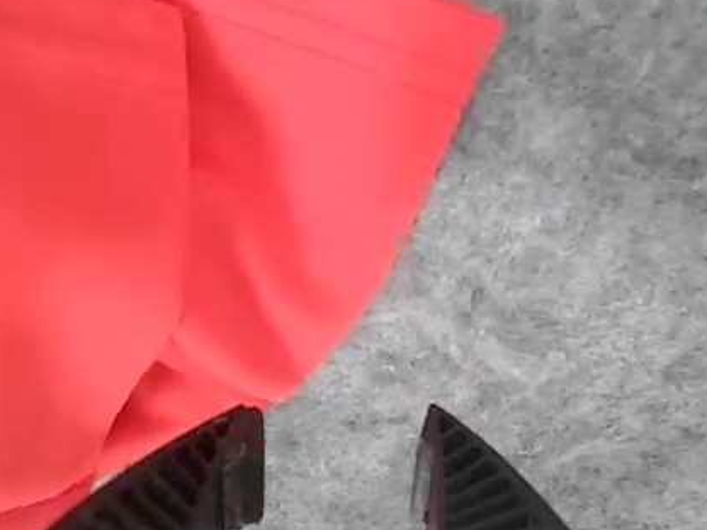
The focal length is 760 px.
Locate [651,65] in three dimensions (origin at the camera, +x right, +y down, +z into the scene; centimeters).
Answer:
(6.1, -4.1, 16.4)

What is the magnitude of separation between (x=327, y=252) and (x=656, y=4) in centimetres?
8.4

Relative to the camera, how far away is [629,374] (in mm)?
196

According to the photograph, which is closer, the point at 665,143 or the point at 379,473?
the point at 665,143

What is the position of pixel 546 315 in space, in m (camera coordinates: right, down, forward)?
(0.046, 0.012, 0.188)

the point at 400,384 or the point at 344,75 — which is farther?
the point at 400,384

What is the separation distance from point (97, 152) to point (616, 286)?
12.1cm

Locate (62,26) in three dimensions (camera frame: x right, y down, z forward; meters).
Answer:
(-0.058, -0.047, 0.152)

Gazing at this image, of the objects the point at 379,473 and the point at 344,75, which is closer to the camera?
the point at 344,75

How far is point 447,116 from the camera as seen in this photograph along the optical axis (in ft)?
0.540

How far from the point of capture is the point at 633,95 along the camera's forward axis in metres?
0.166

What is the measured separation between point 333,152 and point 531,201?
0.151 ft

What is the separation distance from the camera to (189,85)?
16.2 centimetres

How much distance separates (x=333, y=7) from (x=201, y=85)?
0.032m

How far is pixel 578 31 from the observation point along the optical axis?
0.161m

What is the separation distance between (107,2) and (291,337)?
83 millimetres

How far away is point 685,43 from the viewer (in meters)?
0.162

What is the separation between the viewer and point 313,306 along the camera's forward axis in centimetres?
18.3

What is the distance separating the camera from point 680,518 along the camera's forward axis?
0.216m

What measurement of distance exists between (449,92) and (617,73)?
3.5 centimetres

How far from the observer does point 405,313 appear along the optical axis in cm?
18.7
